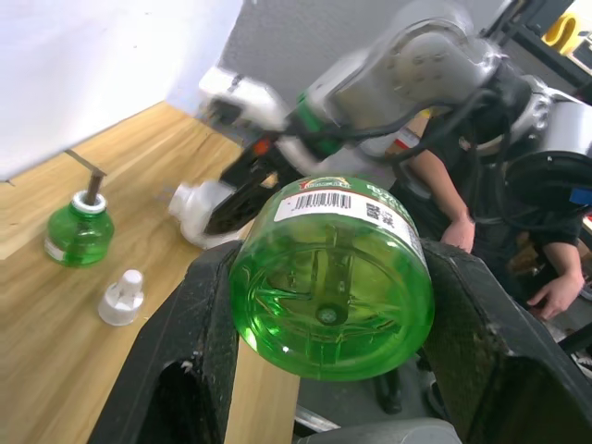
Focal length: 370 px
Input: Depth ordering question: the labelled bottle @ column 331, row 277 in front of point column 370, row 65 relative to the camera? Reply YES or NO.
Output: YES
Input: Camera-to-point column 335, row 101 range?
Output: 262 millimetres
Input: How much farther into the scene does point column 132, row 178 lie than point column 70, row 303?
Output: 127 millimetres
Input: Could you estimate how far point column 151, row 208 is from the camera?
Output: 358 millimetres
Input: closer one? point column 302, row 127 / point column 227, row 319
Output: point column 227, row 319
